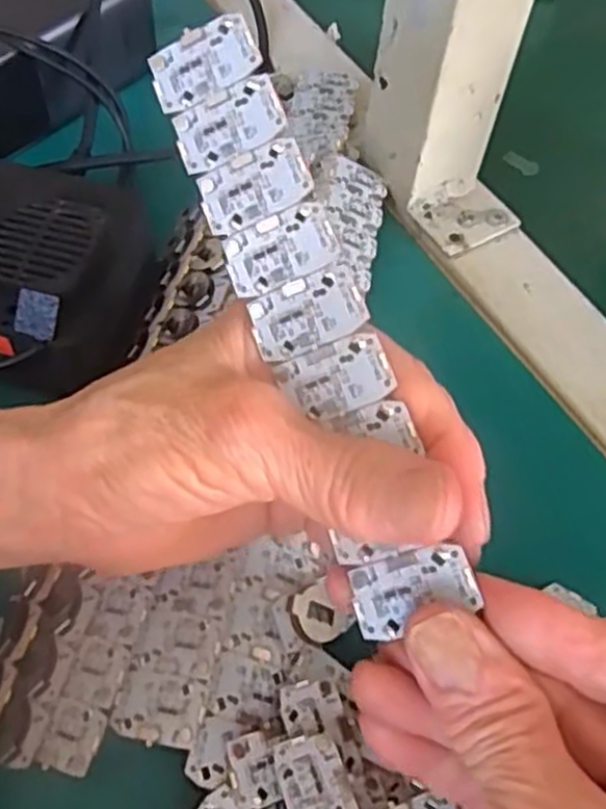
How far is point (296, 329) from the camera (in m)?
0.20
